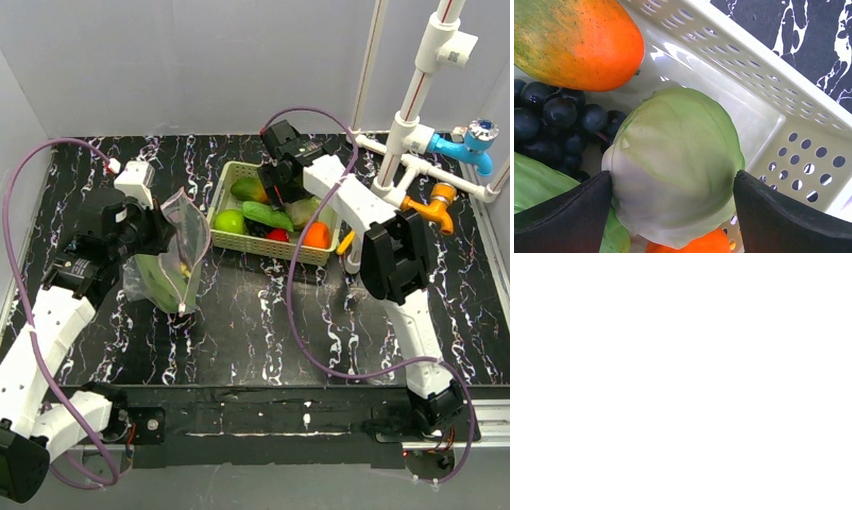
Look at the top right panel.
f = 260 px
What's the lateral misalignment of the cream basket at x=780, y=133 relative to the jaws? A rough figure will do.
10 cm to the right.

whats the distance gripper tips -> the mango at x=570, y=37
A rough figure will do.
9 cm.

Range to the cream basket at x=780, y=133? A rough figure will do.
23 cm.

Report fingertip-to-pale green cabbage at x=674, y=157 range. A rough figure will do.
3 cm.

